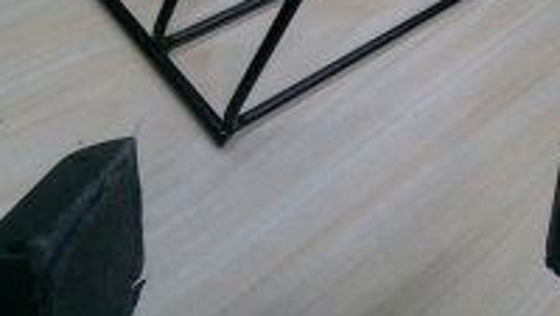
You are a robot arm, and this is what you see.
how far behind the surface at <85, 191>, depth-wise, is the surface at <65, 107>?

8.2 centimetres

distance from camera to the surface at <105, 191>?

8.3 centimetres

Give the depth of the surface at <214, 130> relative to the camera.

16.1 centimetres

